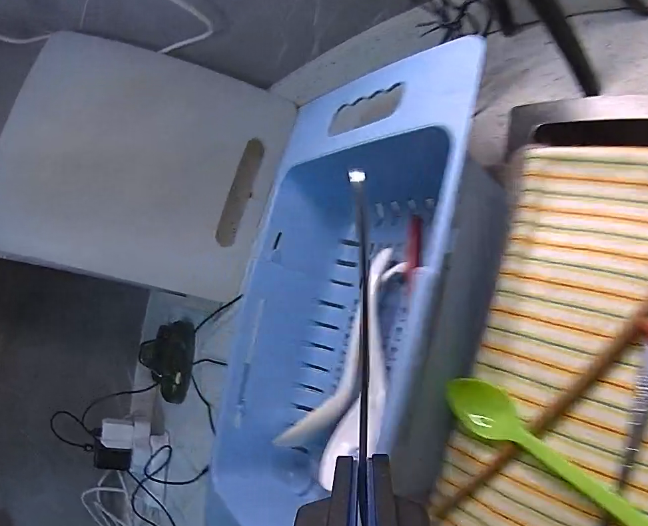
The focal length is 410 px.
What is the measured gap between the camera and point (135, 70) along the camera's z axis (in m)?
0.434

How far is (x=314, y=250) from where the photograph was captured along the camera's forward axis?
1.109ft

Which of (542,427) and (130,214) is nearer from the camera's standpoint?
(542,427)

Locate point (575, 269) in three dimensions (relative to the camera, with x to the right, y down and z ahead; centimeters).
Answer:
(11.4, -0.2, 16.5)

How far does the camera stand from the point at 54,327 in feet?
2.014

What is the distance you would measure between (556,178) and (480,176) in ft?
0.131

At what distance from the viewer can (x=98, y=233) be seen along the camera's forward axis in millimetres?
428

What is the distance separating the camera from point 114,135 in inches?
16.94

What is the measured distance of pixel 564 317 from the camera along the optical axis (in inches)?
6.39

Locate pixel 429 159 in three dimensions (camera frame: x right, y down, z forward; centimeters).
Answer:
(6.0, -6.3, 23.2)

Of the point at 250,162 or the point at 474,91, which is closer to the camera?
the point at 474,91

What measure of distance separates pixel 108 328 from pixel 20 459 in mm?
308

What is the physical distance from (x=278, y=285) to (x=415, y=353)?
0.578 feet

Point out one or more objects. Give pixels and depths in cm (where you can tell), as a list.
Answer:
- basket [260,309]: 31.5 cm
- white cutting board [113,163]: 43.3 cm
- fork [363,296]

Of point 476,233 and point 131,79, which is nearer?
point 476,233

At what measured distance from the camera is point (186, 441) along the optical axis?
0.546m

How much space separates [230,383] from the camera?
30.4 centimetres

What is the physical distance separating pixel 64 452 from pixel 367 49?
798 mm
